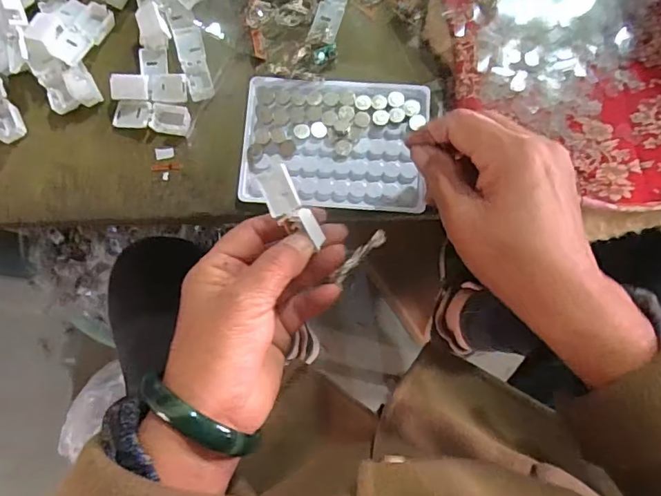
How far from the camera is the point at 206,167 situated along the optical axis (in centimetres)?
35.4

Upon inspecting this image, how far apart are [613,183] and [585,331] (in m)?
0.14

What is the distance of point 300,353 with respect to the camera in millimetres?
800

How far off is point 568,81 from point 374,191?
154 mm

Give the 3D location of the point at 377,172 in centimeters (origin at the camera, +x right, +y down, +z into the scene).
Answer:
(3.3, -5.3, 34.7)

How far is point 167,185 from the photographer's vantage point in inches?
13.78

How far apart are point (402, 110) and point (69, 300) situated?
24.49 inches

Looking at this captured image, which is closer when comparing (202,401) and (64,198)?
(202,401)

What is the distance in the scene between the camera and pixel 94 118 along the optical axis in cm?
35.8

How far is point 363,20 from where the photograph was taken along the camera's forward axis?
36.5 cm

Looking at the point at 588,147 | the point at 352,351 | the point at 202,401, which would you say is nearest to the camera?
the point at 202,401

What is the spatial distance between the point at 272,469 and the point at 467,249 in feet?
0.94

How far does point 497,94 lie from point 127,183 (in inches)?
10.47

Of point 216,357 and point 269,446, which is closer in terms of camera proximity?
point 216,357

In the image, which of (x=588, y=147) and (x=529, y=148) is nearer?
(x=529, y=148)

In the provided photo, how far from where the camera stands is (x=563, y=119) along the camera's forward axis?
1.107ft

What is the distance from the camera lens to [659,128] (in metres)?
0.33

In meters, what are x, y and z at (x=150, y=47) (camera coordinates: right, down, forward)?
(-0.129, -0.144, 0.354)

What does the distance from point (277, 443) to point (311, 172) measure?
9.79 inches

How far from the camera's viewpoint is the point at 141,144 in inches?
13.98

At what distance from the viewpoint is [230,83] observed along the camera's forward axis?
0.36 meters

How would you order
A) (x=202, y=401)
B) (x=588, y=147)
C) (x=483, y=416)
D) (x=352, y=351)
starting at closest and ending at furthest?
1. (x=202, y=401)
2. (x=588, y=147)
3. (x=483, y=416)
4. (x=352, y=351)

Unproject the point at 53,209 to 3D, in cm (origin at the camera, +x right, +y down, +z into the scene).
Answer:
(-19.6, -2.7, 35.1)
